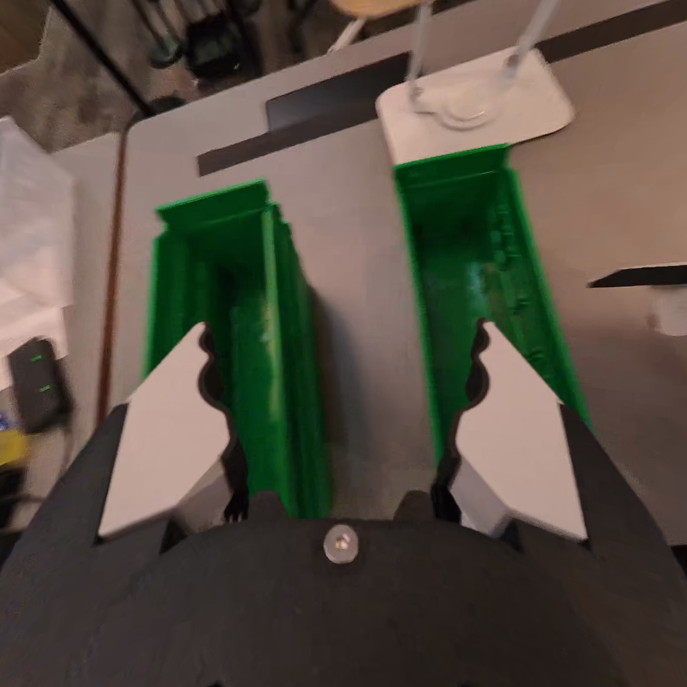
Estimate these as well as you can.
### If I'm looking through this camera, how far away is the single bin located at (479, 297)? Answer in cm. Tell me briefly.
Roughly 33.1 centimetres.

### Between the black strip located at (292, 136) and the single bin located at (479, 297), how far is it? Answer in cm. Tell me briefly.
Looks like 38.6 centimetres.

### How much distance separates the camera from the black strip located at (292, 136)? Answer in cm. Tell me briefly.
Depth: 45.9 centimetres.

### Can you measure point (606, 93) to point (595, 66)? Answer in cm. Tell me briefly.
Roughly 5.0 centimetres.

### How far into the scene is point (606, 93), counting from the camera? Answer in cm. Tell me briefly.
It's 37.3 centimetres away.

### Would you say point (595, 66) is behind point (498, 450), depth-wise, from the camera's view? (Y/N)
Y

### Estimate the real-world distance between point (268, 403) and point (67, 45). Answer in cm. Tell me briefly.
I get 331.5 centimetres.

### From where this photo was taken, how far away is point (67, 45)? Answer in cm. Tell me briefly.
I'd estimate 202.2 centimetres.

